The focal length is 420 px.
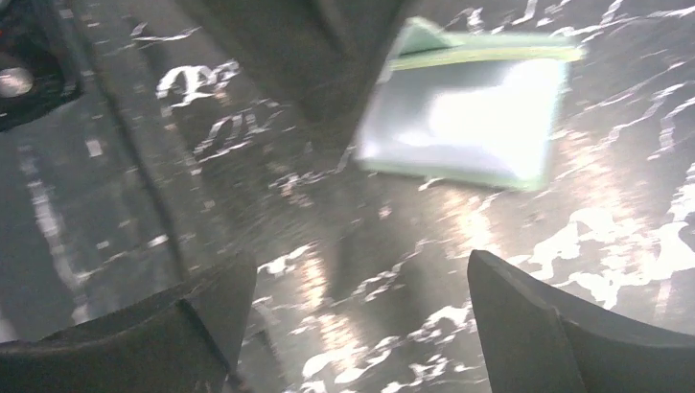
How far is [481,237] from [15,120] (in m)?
0.316

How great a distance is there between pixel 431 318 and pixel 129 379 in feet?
0.652

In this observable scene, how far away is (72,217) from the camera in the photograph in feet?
0.916

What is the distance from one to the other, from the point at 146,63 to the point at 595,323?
0.298 meters

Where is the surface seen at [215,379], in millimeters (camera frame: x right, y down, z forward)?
(-34, 48, 109)

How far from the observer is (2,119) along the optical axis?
0.290 m

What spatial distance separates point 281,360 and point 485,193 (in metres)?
0.161

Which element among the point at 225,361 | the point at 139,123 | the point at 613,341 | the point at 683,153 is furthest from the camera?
the point at 139,123

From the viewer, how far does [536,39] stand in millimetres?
254

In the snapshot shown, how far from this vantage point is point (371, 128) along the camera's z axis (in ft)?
0.851

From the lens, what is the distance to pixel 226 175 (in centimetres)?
26.9

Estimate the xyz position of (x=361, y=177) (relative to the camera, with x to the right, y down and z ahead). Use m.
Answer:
(0.009, -0.011, 0.258)

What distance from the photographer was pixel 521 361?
96 millimetres

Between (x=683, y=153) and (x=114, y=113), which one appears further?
(x=114, y=113)

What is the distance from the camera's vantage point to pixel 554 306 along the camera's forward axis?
0.086 m

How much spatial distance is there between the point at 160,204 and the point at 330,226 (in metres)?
0.113

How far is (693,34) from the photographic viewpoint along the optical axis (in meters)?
0.244

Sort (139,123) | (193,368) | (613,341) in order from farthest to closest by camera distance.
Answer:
(139,123) > (193,368) > (613,341)

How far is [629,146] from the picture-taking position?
24.2 cm

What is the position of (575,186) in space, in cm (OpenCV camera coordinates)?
(13.8, -0.6, 24.3)

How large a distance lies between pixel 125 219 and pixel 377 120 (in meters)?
0.176

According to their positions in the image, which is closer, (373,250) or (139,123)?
(373,250)
